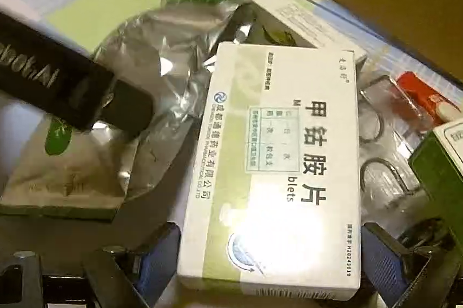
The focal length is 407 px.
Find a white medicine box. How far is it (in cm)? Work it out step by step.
Pixel: (280, 165)
Edges: (195, 164), (358, 175)
Size in pixels = sqrt((358 - 195)^2 + (175 - 164)^2) = 163 px
Actual size: about 6.0 cm
Depth = focal length * actual size / size in pixels = 407 * 6.0 / 163 = 15.0 cm
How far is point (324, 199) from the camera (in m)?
0.141
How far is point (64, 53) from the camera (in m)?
0.102
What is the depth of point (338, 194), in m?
0.142
